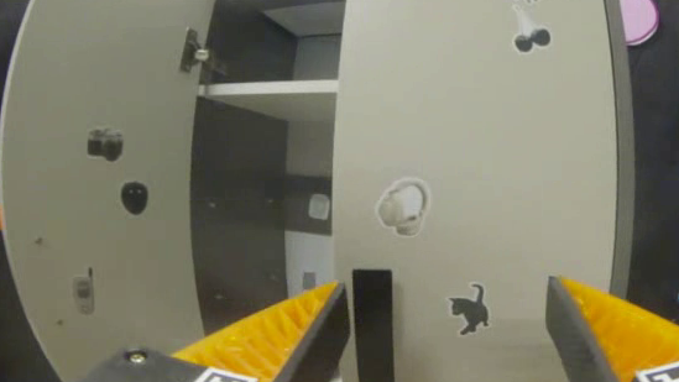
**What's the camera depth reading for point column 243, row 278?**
62.5 centimeters

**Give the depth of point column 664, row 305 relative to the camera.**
52.1 centimeters

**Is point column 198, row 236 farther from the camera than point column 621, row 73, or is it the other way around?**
Point column 198, row 236

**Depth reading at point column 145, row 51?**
37.2 centimeters

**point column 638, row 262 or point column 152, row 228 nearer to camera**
Point column 152, row 228

